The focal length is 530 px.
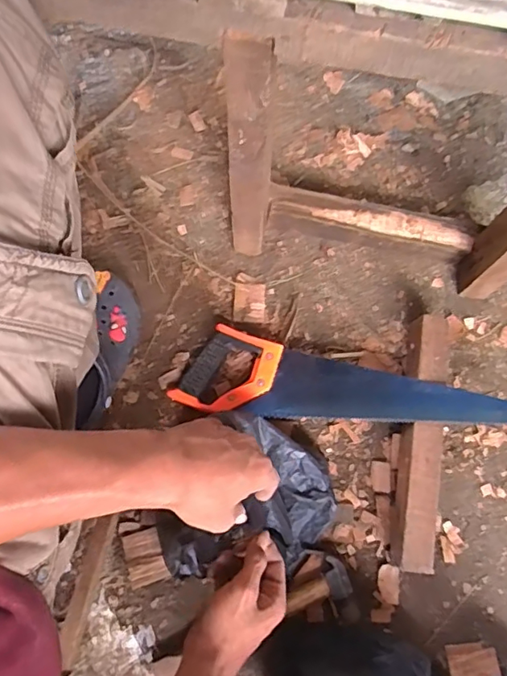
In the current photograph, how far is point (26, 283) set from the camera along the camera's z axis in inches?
12.36

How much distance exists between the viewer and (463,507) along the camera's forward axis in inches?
27.25

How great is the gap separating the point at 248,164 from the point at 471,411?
0.395 m

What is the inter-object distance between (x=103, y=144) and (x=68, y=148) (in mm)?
525

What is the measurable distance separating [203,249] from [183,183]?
0.118 metres

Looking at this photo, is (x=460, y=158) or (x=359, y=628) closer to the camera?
(x=359, y=628)

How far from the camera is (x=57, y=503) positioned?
30.3 cm

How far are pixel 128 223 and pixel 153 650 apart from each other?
0.565 metres

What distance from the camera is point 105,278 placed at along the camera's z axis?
0.706m

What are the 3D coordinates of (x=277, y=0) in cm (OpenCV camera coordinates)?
(1.6, -23.1, 36.6)

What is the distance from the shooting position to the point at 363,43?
0.385 metres

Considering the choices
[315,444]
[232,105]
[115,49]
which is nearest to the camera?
[232,105]

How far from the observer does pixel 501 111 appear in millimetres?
870

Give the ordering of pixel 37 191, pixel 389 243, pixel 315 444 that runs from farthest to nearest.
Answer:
pixel 389 243 > pixel 315 444 > pixel 37 191

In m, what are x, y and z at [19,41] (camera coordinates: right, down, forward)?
(-0.139, -0.177, 0.319)

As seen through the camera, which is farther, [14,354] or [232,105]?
[232,105]

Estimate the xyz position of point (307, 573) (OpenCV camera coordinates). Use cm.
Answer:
(6.6, 28.7, 65.2)

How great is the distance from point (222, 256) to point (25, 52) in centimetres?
46.8

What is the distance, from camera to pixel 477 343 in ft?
2.457

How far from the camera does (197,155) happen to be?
2.713 ft

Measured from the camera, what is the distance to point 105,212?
0.799m

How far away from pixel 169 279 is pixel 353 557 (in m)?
0.445

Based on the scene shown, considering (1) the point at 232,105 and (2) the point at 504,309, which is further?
(2) the point at 504,309
